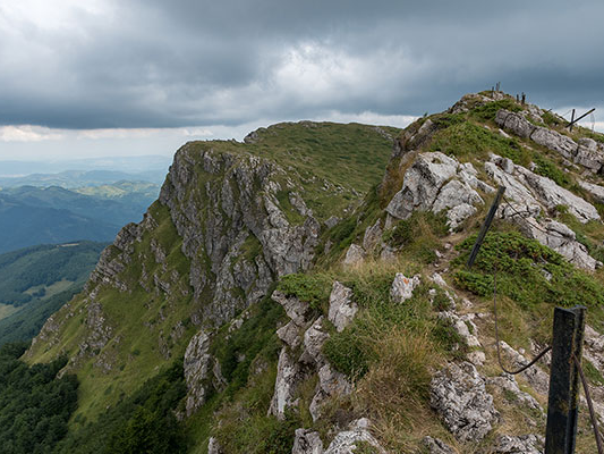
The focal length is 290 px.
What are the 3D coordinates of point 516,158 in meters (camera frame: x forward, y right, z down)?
(16.01, 12.19, -3.88)

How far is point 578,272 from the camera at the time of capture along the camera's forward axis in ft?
28.9

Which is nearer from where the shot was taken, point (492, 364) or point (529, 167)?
point (492, 364)

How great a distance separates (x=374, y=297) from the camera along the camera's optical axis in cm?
811

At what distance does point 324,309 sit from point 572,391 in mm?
6525

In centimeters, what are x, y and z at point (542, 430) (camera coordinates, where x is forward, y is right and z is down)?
(463, 398, 337)

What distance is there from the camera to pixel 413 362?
5801 millimetres

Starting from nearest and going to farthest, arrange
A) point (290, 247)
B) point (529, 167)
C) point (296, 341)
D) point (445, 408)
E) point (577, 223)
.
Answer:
point (445, 408) < point (296, 341) < point (577, 223) < point (529, 167) < point (290, 247)

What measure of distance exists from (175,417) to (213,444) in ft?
87.2

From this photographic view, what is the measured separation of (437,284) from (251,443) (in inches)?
289

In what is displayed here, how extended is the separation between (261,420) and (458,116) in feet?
76.7

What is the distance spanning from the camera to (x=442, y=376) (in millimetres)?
5704

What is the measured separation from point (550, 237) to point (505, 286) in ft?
13.6

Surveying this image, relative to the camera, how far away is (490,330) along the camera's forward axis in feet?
23.7

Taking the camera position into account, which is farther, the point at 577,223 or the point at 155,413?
the point at 155,413

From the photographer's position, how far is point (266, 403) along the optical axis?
11.1m

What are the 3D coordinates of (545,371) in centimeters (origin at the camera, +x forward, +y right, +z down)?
(635, 554, 329)

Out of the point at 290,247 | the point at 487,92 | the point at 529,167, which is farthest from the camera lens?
the point at 290,247

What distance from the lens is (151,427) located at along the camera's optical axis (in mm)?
28495

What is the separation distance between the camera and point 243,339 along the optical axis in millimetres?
31764

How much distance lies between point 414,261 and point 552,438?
22.9 ft

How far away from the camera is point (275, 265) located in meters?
68.7

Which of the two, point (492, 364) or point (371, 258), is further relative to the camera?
point (371, 258)
